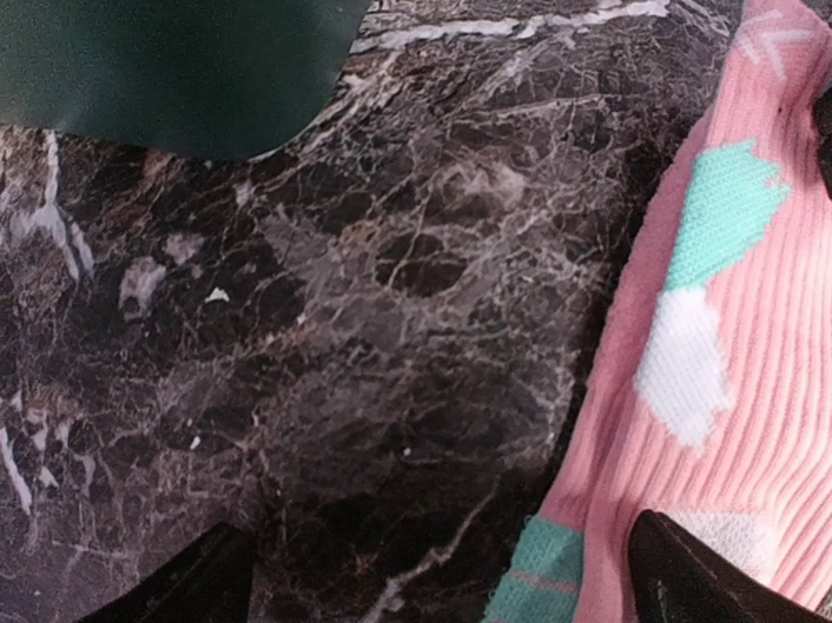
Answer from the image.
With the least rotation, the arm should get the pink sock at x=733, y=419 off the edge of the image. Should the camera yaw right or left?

left

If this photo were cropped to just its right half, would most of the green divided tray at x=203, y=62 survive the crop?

no

